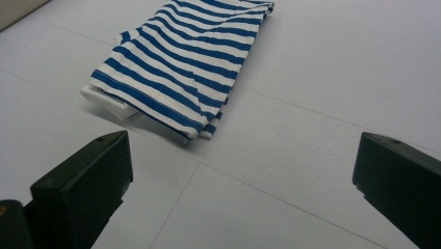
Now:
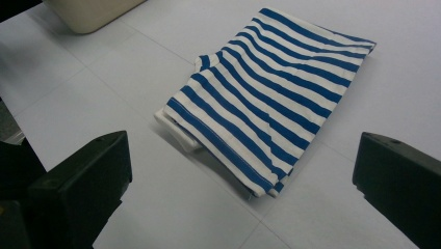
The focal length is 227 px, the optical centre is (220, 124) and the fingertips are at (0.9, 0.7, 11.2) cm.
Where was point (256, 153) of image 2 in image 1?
[185, 103]
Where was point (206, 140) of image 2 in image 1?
[135, 100]
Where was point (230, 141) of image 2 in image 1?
[159, 97]
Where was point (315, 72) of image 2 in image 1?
[228, 31]
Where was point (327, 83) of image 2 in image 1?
[238, 37]
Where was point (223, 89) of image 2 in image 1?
[146, 57]
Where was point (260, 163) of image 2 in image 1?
[189, 110]
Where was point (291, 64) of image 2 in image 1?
[207, 30]
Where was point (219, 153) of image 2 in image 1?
[150, 109]
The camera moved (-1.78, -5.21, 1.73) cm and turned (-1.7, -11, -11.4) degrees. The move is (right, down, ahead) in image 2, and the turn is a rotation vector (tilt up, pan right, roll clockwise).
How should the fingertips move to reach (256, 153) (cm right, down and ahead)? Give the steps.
Match in image 1: (185, 103)
Lens distortion: small
Without the rotation = (185, 103) rotated by (1.7, 11, 11.4) degrees = (234, 94)
Parallax in y = 94 - 153 = -59 px
Pixels from centre = 94 - 124 = -30 px
Depth = (focal length × move down - pixels from centre × move ahead) / parallax = (227 × (-5.21) - (-30) × 1.73) / (-59) = (-1182.67 - (-51.9)) / (-59) = -1130.77 / (-59) = 19.2 cm
Right of the camera = (x - centre x) × depth / focal length = (256 - 220) × 19.2 / 227 = 3.0 cm
Down from the camera = (y - centre y) × depth / focal length = (153 - 124) × 19.2 / 227 = 2.5 cm
Offset = (right, down, depth) - fingertips = (3.0, 2.5, 19.2) - (0.9, 0.7, 11.2) = (2.1, 1.8, 8.0) cm
Between the fingers? no
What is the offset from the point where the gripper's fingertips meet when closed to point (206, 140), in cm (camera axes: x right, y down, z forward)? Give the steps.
Match in image 1: (135, 100)
Lens distortion: small
Without the rotation = (135, 100) rotated by (1.7, 11, 11.4) degrees = (188, 83)
Parallax in y = 83 - 140 = -57 px
Pixels from centre = 83 - 124 = -41 px
Depth = (focal length × move down - pixels from centre × move ahead) / parallax = (227 × (-5.21) - (-41) × 1.73) / (-57) = (-1182.67 - (-70.93)) / (-57) = -1111.74 / (-57) = 19.5 cm
Right of the camera = (x - centre x) × depth / focal length = (206 - 220) × 19.5 / 227 = -1.2 cm
Down from the camera = (y - centre y) × depth / focal length = (140 - 124) × 19.5 / 227 = 1.4 cm
Offset = (right, down, depth) - fingertips = (-1.2, 1.4, 19.5) - (0.9, 0.7, 11.2) = (-2.1, 0.7, 8.3) cm
Between the fingers? no
